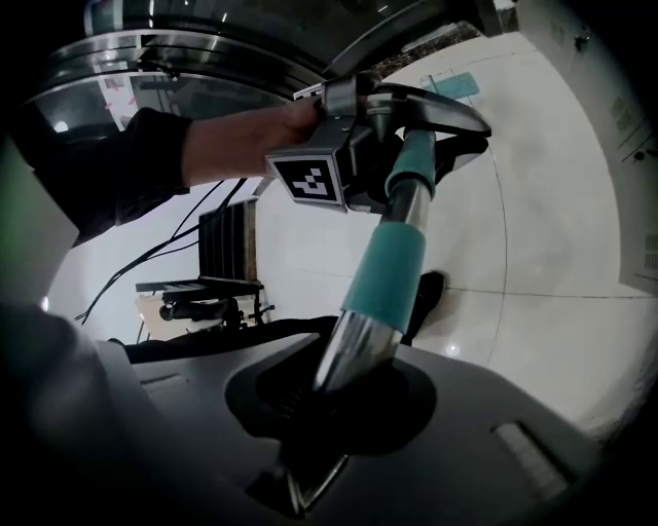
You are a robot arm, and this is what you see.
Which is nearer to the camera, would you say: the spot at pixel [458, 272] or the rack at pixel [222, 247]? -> spot at pixel [458, 272]
